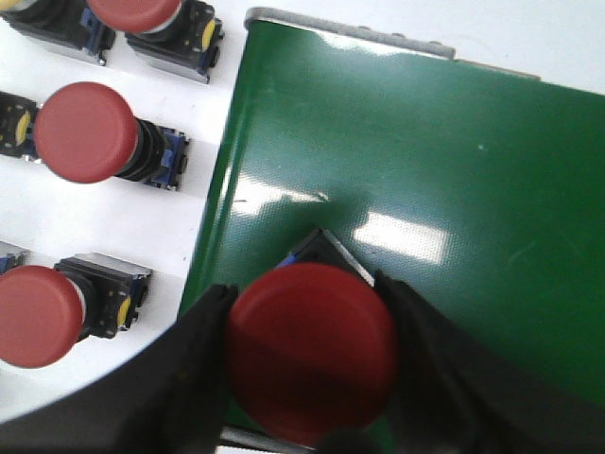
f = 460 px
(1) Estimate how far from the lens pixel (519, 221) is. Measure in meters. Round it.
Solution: That's 0.17 meters.
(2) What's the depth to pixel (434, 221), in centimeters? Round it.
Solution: Depth: 17 centimeters.
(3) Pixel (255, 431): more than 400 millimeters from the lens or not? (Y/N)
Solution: N
